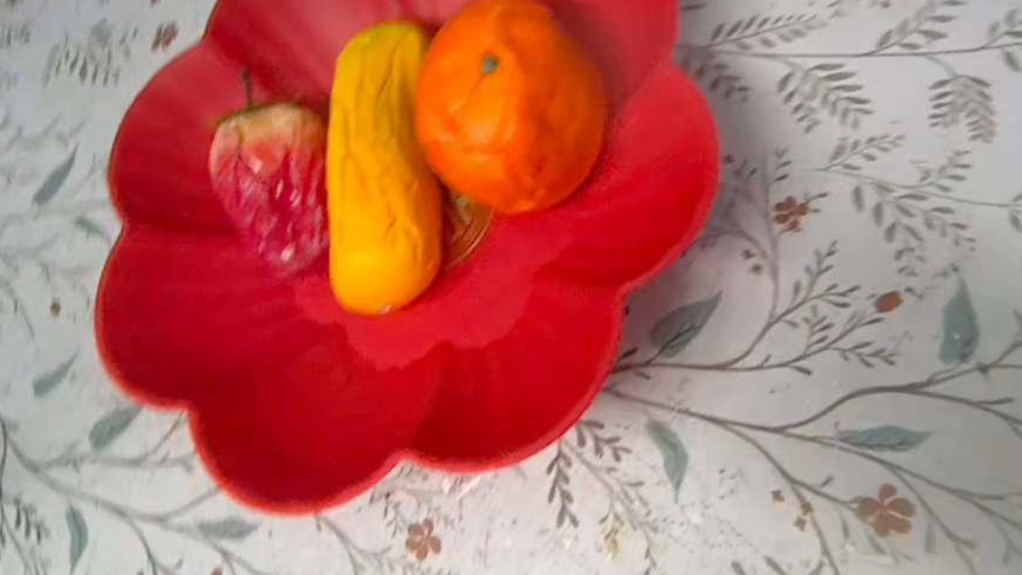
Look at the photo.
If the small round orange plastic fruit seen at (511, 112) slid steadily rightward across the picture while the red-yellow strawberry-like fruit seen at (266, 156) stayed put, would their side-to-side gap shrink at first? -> no
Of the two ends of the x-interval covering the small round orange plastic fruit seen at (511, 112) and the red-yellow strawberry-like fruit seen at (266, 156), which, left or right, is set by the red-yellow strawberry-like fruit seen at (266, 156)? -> left
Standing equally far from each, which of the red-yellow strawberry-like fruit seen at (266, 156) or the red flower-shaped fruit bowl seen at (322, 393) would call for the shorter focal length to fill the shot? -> the red flower-shaped fruit bowl
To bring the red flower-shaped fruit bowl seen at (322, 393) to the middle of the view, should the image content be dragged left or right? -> right
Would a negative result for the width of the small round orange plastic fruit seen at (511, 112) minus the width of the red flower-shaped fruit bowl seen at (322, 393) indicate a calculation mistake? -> no
